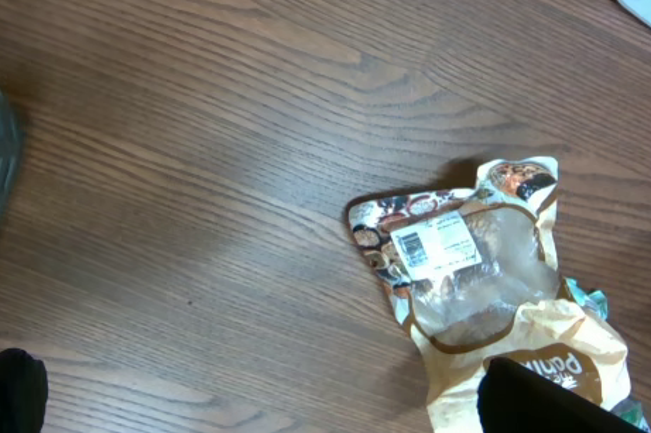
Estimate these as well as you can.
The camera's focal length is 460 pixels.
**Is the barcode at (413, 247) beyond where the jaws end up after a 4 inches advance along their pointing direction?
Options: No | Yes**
Yes

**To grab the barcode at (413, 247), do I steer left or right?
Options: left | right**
right

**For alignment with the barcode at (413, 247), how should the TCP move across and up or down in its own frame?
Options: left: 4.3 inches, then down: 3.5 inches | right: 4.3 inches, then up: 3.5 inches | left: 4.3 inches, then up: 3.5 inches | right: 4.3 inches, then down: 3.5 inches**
right: 4.3 inches, then down: 3.5 inches

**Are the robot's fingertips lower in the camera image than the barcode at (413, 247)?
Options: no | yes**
yes

